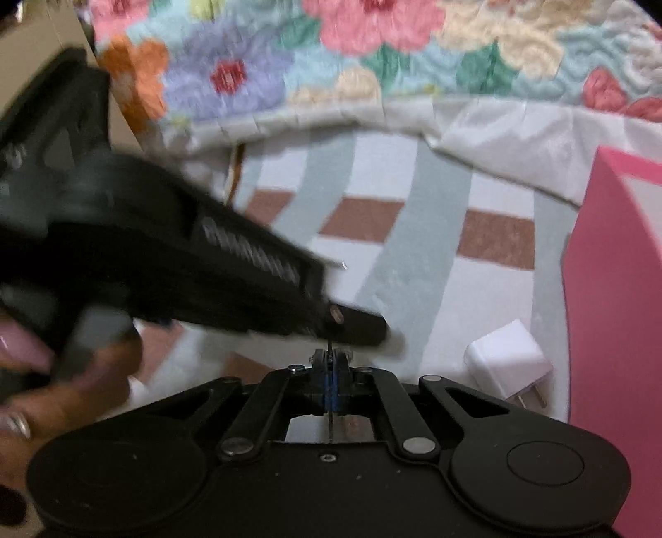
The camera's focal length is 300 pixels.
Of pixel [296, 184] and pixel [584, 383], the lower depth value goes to pixel [584, 383].
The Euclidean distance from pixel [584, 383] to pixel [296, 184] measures 355 mm.
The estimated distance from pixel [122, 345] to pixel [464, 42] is 344 mm.
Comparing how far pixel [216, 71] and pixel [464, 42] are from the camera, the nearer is pixel [464, 42].
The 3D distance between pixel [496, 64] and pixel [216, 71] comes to 306 mm.
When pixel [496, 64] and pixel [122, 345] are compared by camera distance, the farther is pixel [496, 64].
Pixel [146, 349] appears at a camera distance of 263 mm.
